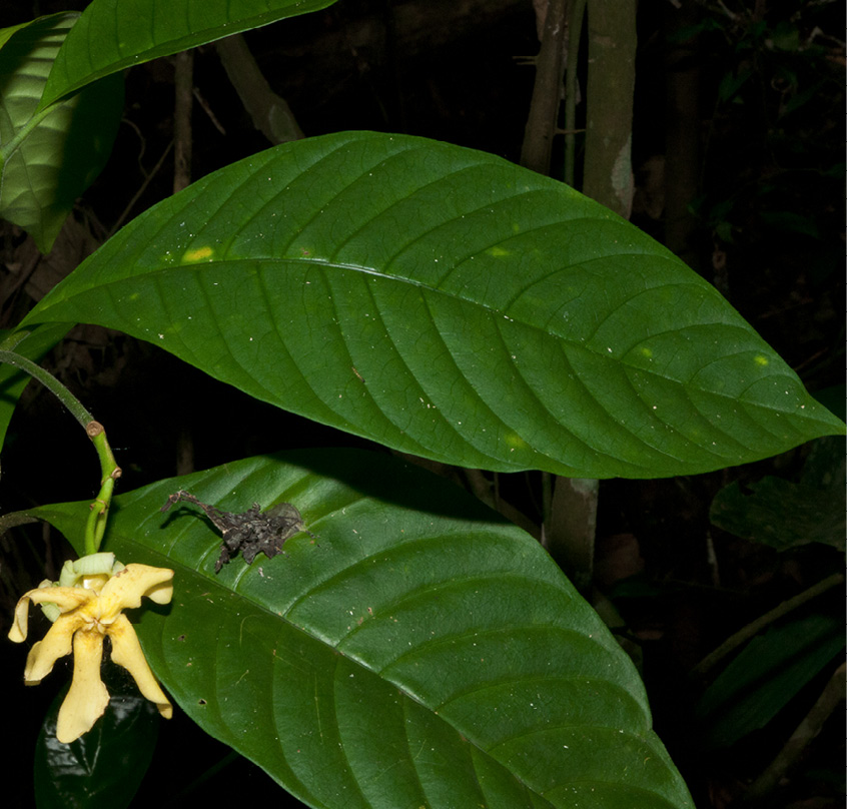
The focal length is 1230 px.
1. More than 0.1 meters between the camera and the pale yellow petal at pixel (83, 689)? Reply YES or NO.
YES
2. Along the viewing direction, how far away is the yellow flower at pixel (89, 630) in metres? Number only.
0.276
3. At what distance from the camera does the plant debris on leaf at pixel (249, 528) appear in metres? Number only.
0.327
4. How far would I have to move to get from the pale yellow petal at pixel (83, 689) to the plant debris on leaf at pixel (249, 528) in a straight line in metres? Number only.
0.066
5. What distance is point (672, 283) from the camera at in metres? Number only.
0.289
